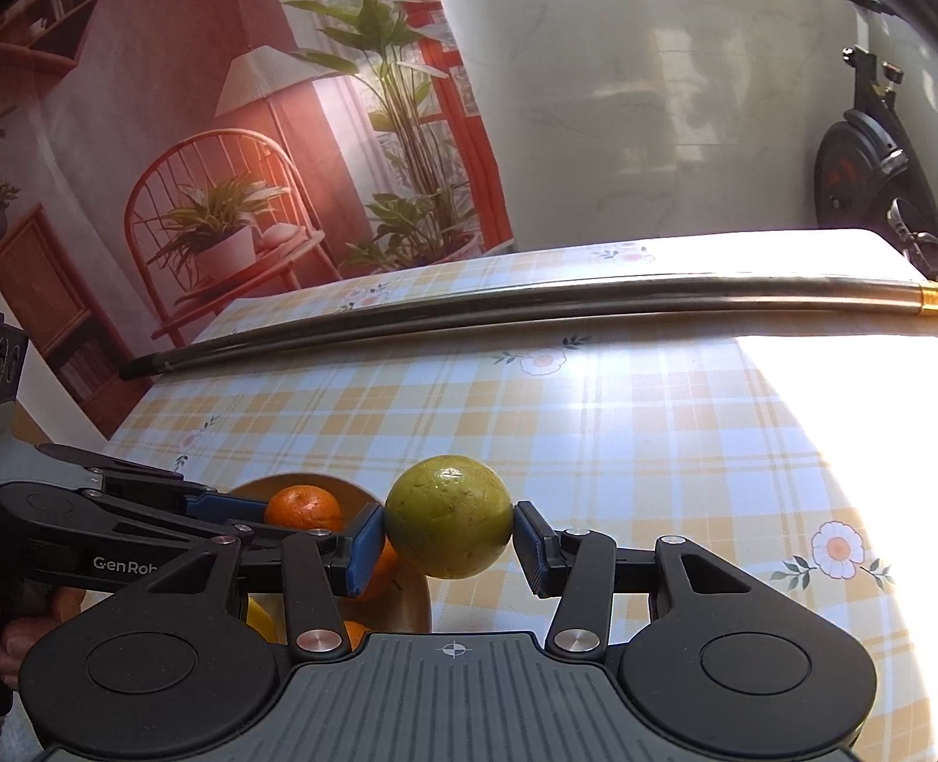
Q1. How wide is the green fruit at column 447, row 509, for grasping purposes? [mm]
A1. about 43 millimeters

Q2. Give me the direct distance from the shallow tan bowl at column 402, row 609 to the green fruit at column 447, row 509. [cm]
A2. about 8.0 centimeters

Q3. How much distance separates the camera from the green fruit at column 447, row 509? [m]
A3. about 0.135 meters

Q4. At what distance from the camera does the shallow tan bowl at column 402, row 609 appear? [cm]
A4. about 18.4 centimeters

